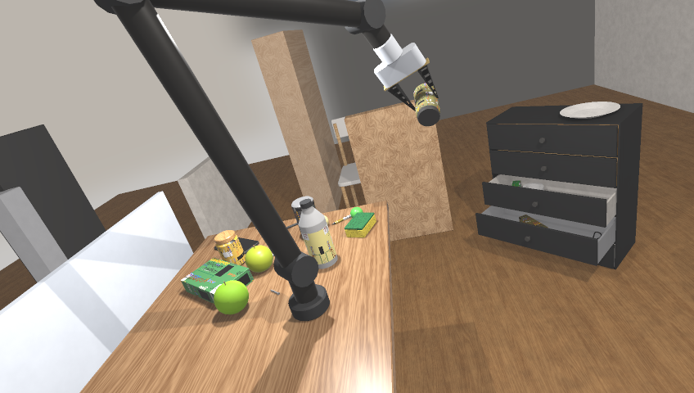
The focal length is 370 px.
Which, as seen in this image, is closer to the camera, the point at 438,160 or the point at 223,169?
the point at 223,169

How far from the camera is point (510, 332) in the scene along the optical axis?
5.715 feet

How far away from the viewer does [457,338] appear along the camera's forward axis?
179.0 centimetres

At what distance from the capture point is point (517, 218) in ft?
7.502

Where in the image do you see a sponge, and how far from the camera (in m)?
[360, 224], 1.052 m

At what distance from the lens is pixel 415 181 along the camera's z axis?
8.273ft

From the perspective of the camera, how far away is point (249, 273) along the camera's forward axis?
979 millimetres

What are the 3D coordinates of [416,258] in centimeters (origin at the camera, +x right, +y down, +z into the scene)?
(46.1, 40.7, 246.3)

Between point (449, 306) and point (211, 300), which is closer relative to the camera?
point (211, 300)

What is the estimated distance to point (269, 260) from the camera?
100.1 centimetres

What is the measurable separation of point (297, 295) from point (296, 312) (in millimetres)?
34

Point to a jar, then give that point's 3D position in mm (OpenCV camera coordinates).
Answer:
(230, 247), at (-327, 143, 1048)

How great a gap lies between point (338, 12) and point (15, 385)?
984 millimetres

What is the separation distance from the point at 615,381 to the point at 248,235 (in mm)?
1477

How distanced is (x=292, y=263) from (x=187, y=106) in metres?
0.346

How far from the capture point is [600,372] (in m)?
1.463

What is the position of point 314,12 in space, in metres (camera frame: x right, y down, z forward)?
(-0.062, -0.352, 0.716)

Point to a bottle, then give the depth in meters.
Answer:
(317, 235), 0.919 meters

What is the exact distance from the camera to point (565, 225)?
2099mm

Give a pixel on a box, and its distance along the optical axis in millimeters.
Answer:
(214, 277), 977 millimeters
